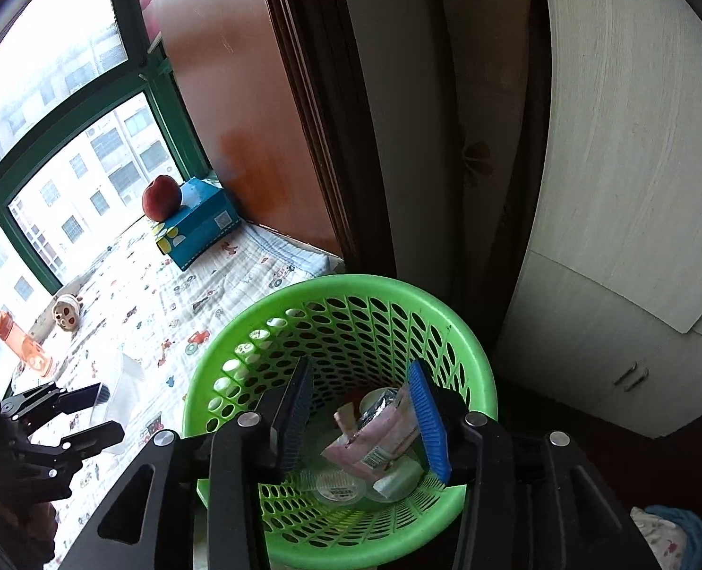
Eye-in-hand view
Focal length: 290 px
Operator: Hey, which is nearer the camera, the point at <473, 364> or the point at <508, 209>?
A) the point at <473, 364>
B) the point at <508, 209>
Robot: A) the point at <473, 364>
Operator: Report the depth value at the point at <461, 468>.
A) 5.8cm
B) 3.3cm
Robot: A) 5.8cm
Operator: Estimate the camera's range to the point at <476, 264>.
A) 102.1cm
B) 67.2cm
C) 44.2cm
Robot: B) 67.2cm
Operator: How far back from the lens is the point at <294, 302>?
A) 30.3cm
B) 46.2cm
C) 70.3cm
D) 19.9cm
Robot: A) 30.3cm
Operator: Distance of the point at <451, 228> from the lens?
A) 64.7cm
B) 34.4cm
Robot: A) 64.7cm
